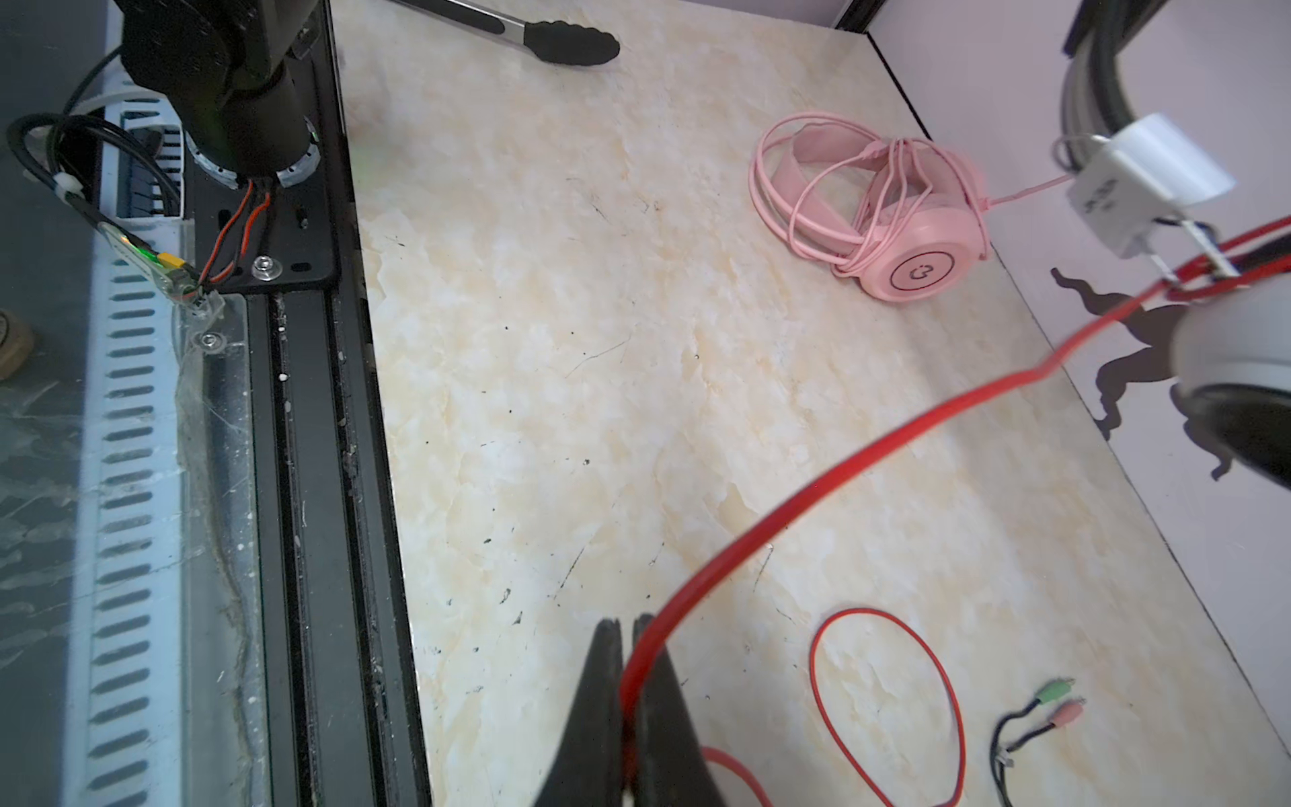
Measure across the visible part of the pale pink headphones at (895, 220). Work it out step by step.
Actual size ~ 15.6 cm
Edge pixels: (875, 297), (918, 138)
Size in pixels = sqrt((918 - 875)**2 + (297 - 138)**2) = 165 px
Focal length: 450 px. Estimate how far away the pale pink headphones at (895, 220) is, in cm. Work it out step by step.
Distance from the camera = focal length * actual size / size in pixels = 450 * 15.6 / 165 = 42.5 cm
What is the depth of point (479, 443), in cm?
29.1
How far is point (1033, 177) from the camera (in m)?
0.563
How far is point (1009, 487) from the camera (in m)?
0.429
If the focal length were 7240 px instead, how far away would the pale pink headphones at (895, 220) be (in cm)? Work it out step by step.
Distance from the camera = focal length * actual size / size in pixels = 7240 * 15.6 / 165 = 684.5 cm
